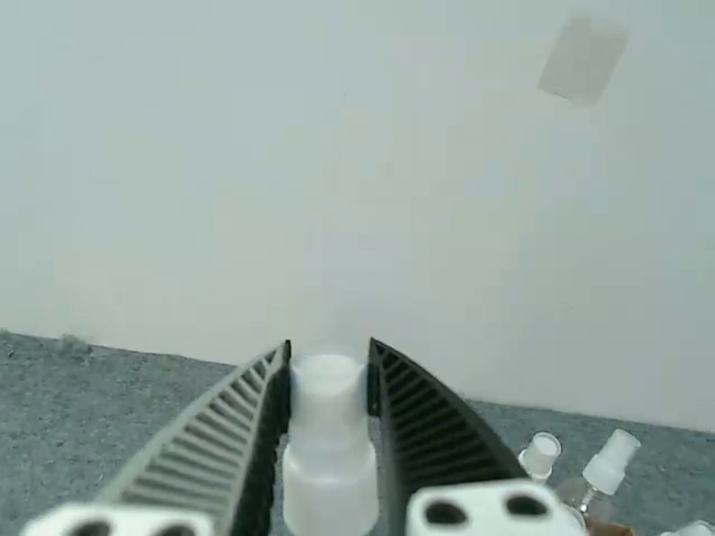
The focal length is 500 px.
Seen from the camera, the white wall near (335, 169) lies at a depth of 44.8 cm.
The distance from the camera to pixel (216, 21) is 38.9 cm.
The distance between the lens and pixel (419, 240) is 49.1 cm.
Seen from the camera, pixel (175, 36) lies at a depth of 39.7 cm.
The range from the camera to pixel (478, 426) is 9.2 cm.
Between pixel (255, 401) and pixel (125, 208), the lens is nearest to pixel (255, 401).
